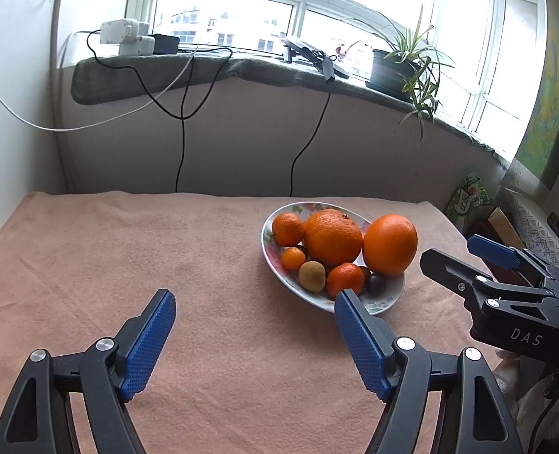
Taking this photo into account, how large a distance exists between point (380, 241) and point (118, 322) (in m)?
0.28

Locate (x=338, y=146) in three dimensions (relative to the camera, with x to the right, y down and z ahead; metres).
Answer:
(0.133, -0.176, 0.536)

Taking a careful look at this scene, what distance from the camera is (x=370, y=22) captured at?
0.97 m

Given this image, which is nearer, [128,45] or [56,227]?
[56,227]

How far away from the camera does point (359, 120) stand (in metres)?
0.51

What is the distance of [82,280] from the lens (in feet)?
0.67

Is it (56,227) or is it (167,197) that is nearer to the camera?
(56,227)

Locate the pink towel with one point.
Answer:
(94,248)

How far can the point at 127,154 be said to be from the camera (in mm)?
412

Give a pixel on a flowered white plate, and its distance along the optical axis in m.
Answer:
[381,306], 0.242 m

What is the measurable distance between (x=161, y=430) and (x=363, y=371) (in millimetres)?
159

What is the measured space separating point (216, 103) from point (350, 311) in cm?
42.3

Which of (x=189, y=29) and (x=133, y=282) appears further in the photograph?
(x=189, y=29)

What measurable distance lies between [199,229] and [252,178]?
9.60 inches

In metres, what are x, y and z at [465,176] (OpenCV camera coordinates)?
(0.706, -0.186, 0.758)

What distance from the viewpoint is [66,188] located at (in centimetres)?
41.0

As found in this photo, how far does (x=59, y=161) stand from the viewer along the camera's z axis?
365 millimetres

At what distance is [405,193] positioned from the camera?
0.71 m

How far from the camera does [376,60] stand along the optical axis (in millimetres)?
540
